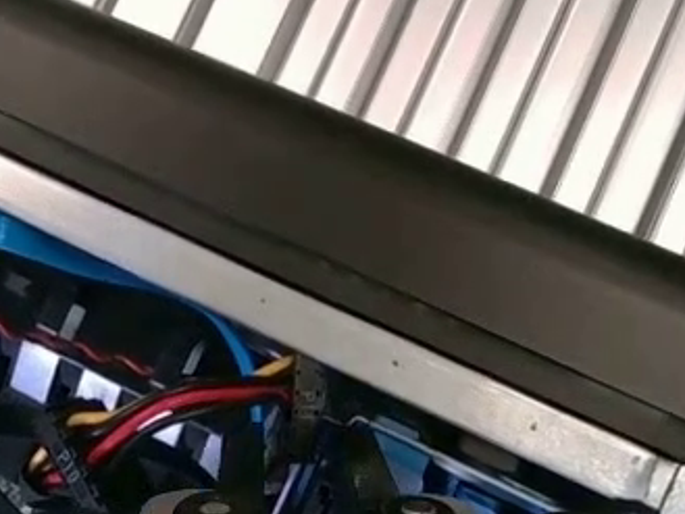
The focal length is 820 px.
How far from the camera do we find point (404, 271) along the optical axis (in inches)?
6.35

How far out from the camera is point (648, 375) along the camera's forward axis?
0.16m

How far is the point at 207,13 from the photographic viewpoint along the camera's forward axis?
1.155 ft

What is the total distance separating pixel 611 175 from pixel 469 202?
0.20 metres

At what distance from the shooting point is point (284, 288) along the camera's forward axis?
0.533 ft

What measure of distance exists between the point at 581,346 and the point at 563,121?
209mm

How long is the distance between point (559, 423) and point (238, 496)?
7.5 cm

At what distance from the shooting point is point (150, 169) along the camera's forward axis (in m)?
0.16

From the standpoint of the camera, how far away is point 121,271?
185mm

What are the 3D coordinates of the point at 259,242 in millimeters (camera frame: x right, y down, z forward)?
(-17, -3, 162)

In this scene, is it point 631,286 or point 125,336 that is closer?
point 631,286

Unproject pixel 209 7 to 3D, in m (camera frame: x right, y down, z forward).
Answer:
(-0.058, -0.110, 0.352)

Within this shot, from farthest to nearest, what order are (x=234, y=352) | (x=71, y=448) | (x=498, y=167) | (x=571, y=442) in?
1. (x=498, y=167)
2. (x=234, y=352)
3. (x=571, y=442)
4. (x=71, y=448)

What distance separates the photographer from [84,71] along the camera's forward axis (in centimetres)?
16.4

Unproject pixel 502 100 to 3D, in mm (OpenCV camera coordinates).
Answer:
(66, -65, 351)

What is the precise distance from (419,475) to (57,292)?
113 mm

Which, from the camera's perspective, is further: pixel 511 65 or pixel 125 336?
pixel 511 65

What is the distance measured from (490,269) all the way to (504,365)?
18mm

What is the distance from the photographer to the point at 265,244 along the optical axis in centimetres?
16.2

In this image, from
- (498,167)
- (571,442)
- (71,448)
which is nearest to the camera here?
(71,448)

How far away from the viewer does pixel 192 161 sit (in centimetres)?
16.3

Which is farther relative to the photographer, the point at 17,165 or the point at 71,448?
the point at 17,165

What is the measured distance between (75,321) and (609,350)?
14.0 cm
